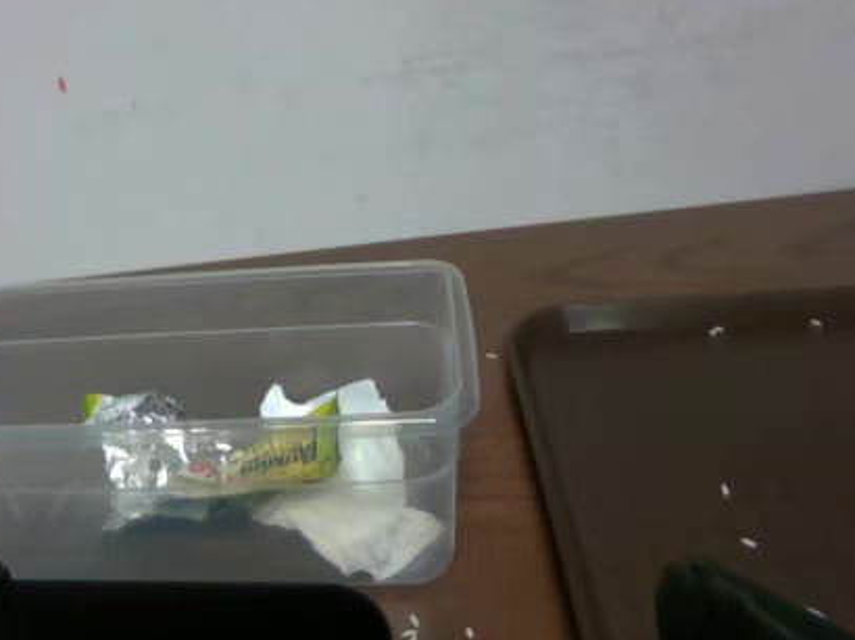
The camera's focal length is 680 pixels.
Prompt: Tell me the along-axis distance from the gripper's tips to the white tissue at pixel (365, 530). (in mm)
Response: 145 mm in the pointing direction.

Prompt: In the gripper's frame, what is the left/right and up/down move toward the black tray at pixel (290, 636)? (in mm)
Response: To line the gripper up with the black tray at pixel (290, 636) in its own frame, it should move 18 mm to the left and 137 mm down.

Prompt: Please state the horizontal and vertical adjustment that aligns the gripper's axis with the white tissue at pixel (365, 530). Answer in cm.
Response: Aligning the claw with the white tissue at pixel (365, 530) in the gripper frame takes 1.1 cm to the right and 11.4 cm down.

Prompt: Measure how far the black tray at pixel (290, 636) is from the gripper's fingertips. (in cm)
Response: Looks like 17.7 cm.

